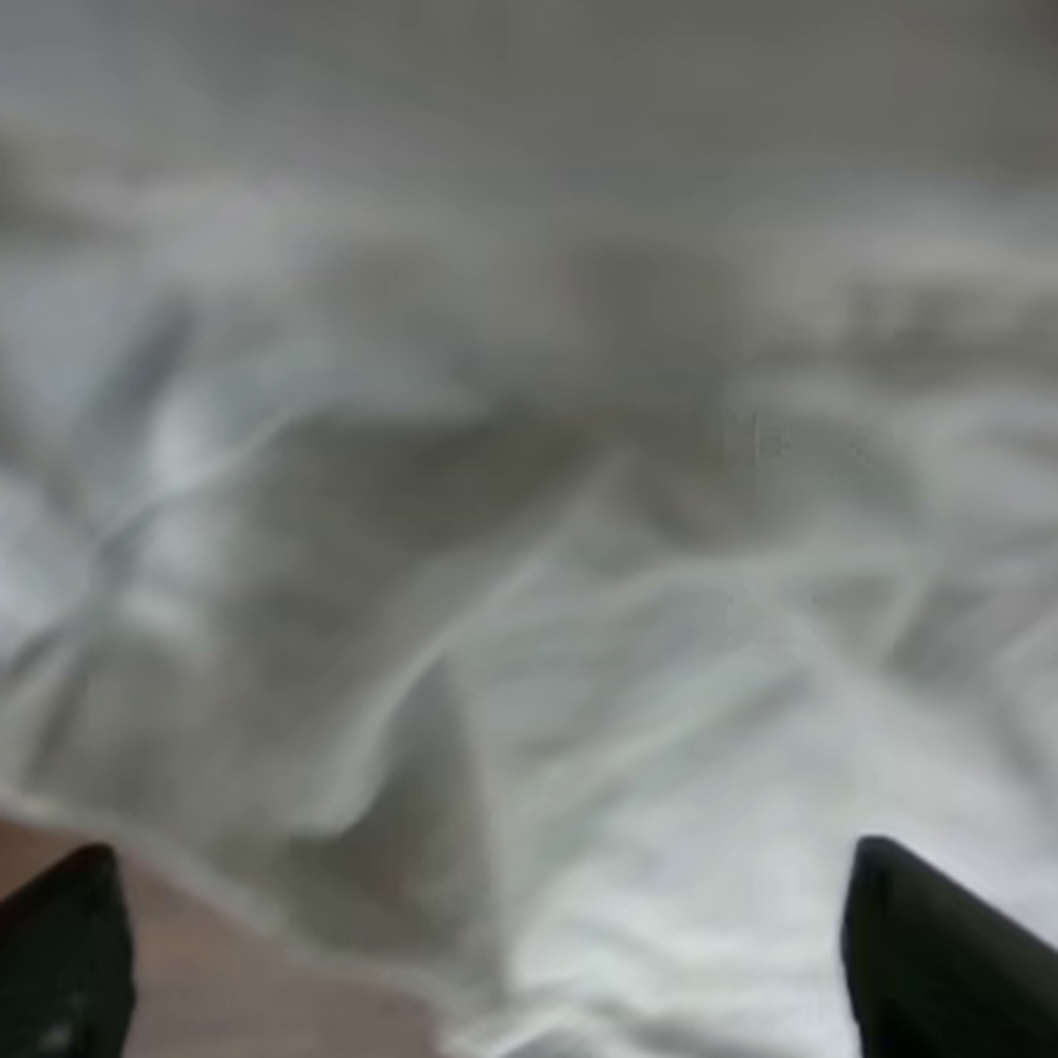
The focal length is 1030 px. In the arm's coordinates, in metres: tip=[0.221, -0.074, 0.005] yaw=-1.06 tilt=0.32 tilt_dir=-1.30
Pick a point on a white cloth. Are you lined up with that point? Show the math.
White cloth: at (524, 533)
Spot straight below the gripper: (433, 759)
Error right in the picture ~ 0.010 m
Error up in the picture ~ 0.026 m
Picture right, in the arm's axes = (cos(yaw), sin(yaw)) = (cos(-1.06), sin(-1.06)) = (0.489, -0.872)
Picture up, in the arm's axes = (-sin(yaw), cos(yaw)) = (0.872, 0.489)
Move = error right * picture right + error up * picture up = 0.010 * (0.489, -0.872) + 0.026 * (0.872, 0.489) = (0.028, 0.004) m
Goal = tip + move = (0.221, -0.074) + (0.028, 0.004) = (0.249, -0.070) m
Distance to move = sqrt(0.028**2 + 0.004**2) = 0.028 m
Lined up (within 0.02 m)? 0.028 >= 0.02, so no
